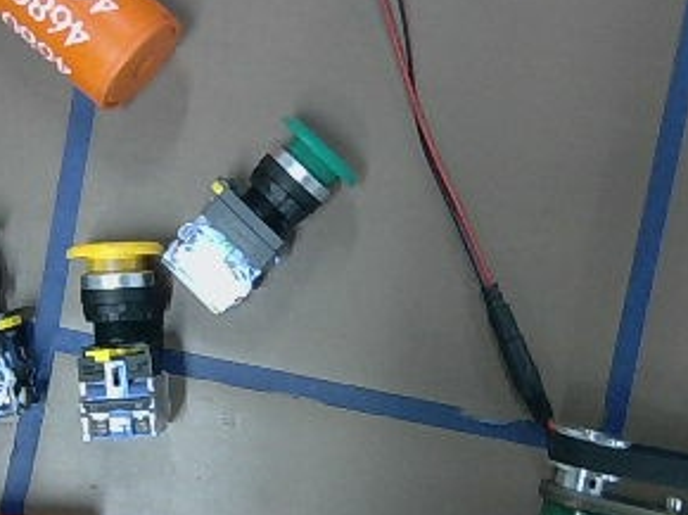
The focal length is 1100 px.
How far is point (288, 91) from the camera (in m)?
0.454
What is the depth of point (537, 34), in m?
0.451
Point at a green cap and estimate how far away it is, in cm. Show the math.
Position in the image: (307, 148)
Edge pixels: (283, 123), (342, 182)
Apparent size = sqrt((342 - 283)^2 + (182 - 123)^2) = 83 px
Real size: about 3.2 cm
Depth = focal length * real size / apparent size = 1100 * 3.2 / 83 = 42.4 cm
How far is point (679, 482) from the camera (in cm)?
39.4
